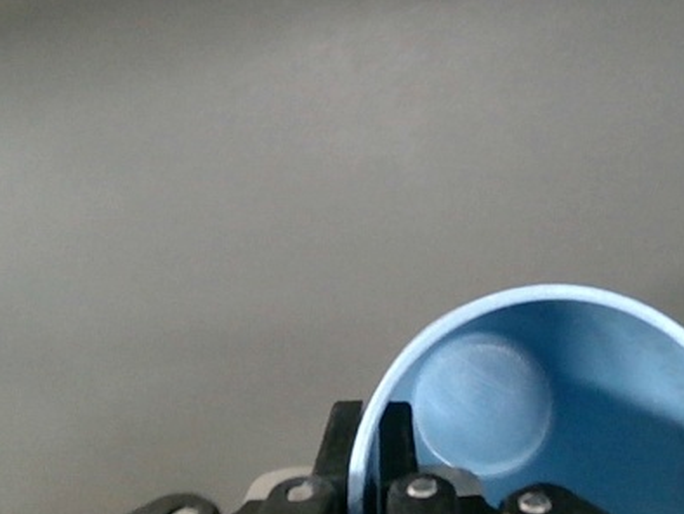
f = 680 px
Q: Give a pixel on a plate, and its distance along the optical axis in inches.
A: I can't tell, because I don't see any plate.
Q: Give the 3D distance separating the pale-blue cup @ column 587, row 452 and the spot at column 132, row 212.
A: I'd say 21.3 in.
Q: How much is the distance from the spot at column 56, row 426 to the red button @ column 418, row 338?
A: The camera can't see the red button from here.
